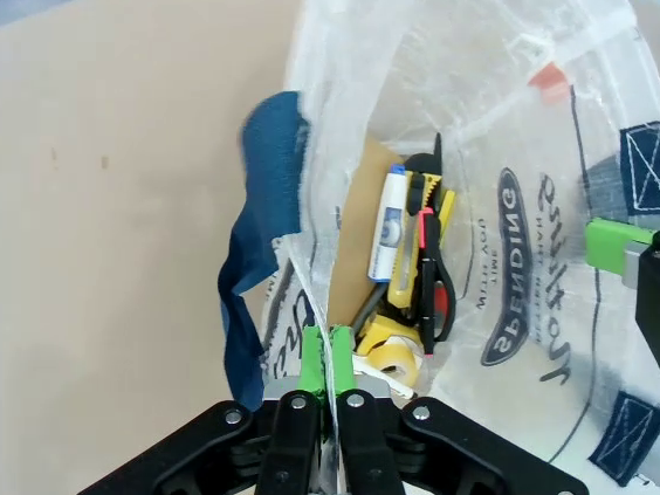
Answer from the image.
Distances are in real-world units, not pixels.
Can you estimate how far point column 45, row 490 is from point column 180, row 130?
45.3 cm.

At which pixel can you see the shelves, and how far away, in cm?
I can't see the shelves here.

